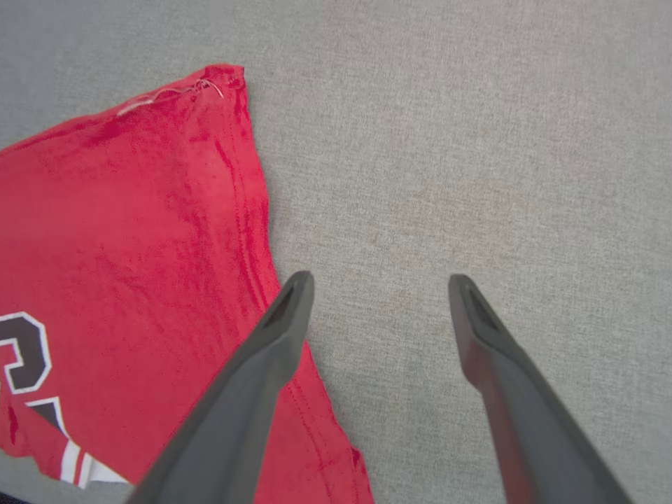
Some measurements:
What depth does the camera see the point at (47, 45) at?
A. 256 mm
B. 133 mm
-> A
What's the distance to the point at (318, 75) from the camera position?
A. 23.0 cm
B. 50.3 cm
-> A
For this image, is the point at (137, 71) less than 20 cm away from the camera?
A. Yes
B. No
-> B
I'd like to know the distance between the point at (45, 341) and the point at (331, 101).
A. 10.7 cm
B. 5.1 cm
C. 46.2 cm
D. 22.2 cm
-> D
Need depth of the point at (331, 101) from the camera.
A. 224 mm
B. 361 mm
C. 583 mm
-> A
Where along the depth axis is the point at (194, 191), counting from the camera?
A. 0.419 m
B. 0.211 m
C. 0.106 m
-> B
